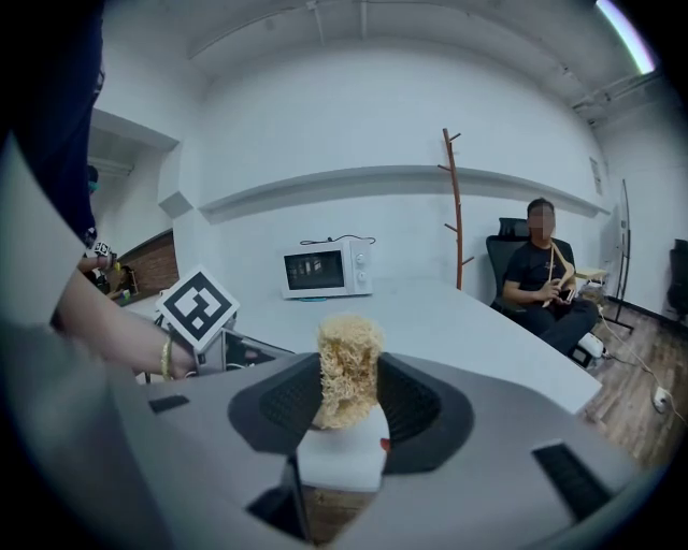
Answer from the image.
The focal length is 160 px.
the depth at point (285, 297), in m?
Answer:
0.746
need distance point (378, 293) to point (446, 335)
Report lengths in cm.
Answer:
39.9
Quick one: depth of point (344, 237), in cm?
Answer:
111.6
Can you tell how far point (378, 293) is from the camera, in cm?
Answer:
74.0
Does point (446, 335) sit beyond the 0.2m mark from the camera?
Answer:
yes
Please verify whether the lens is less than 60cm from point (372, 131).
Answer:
no
